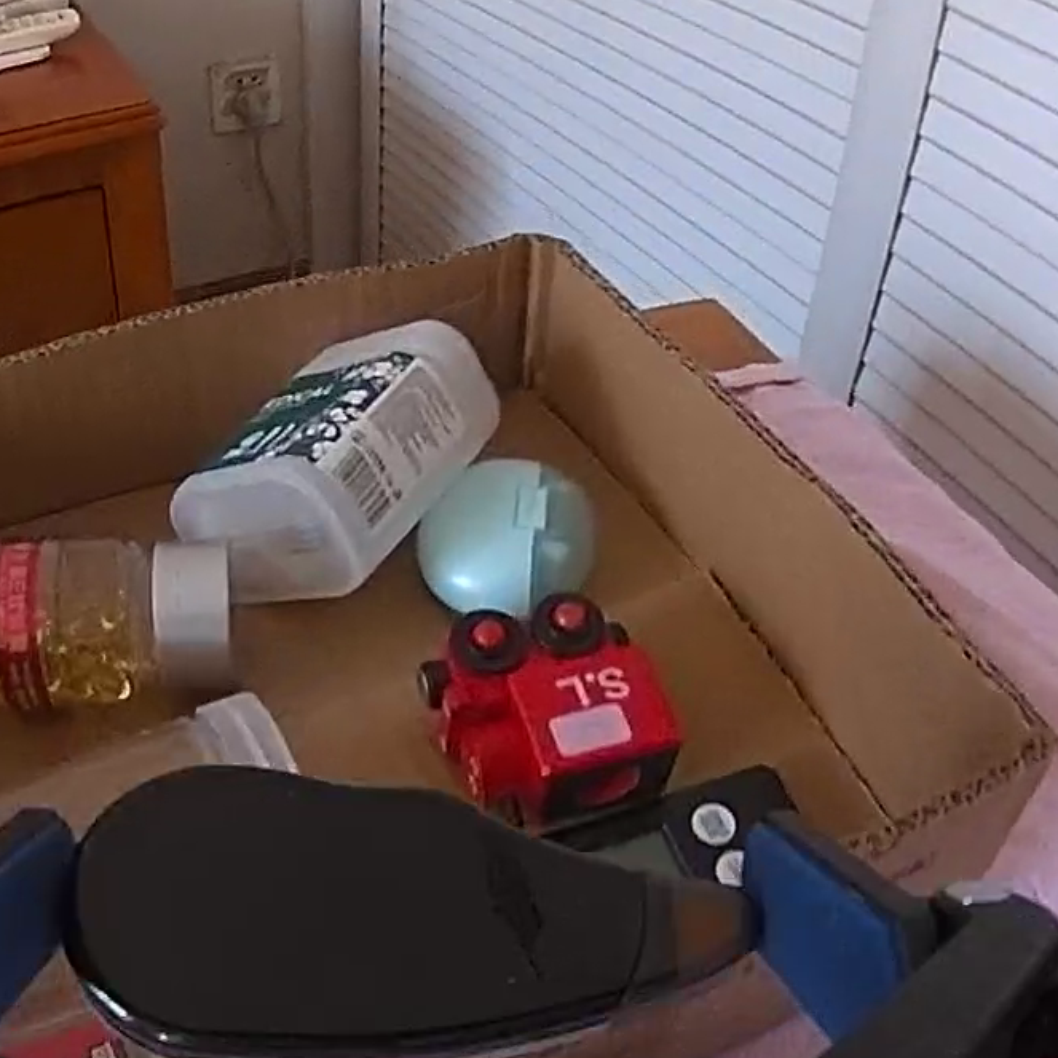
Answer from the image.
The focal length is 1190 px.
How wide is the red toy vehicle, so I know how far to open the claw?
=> 0.054 m
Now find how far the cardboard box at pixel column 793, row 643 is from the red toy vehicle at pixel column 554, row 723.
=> 0.083 m
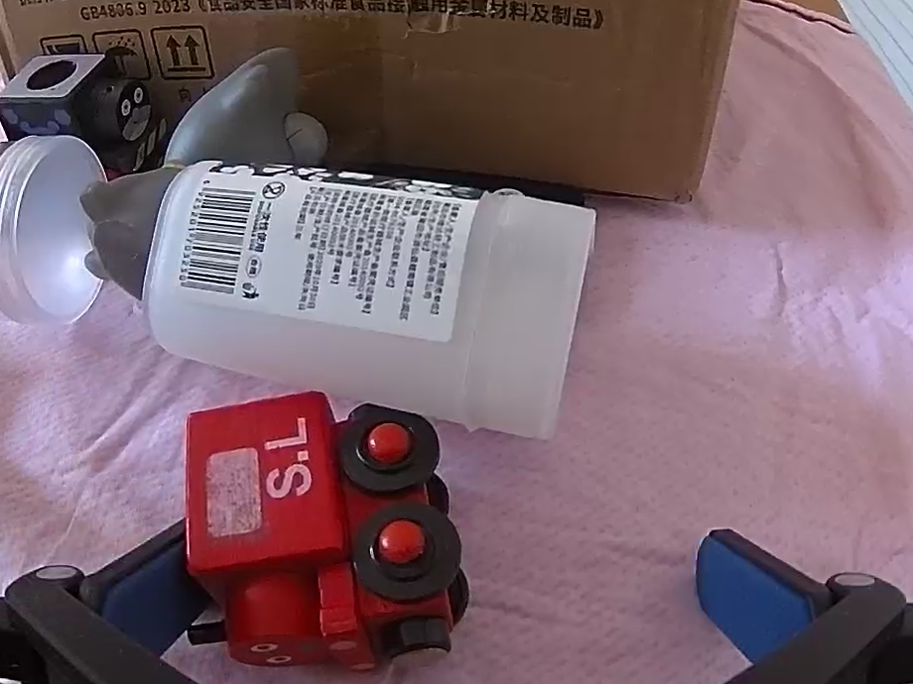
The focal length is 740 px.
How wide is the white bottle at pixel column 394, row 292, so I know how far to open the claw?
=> 0.040 m
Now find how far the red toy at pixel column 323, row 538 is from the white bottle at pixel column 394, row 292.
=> 0.043 m
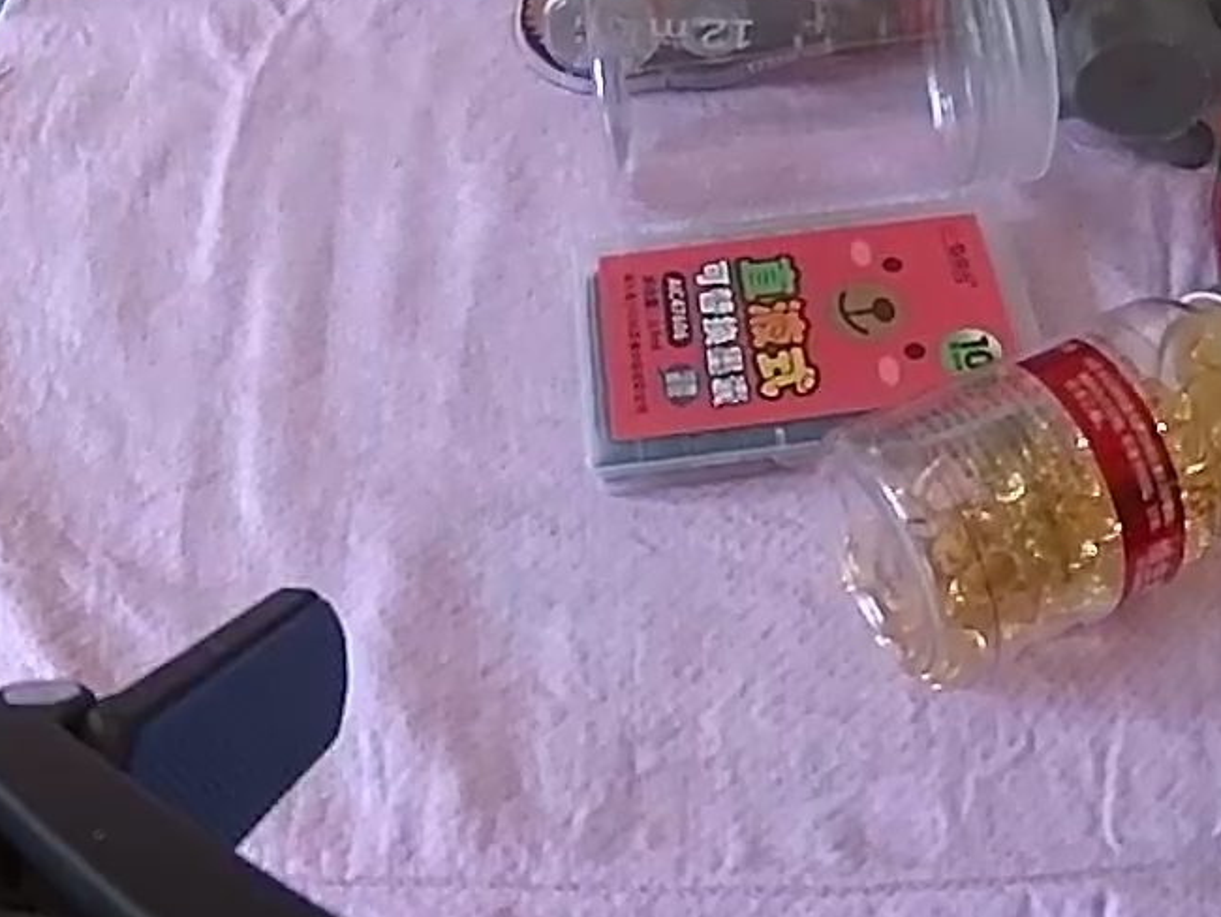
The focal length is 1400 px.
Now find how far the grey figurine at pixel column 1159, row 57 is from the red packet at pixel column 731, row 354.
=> 0.107 m
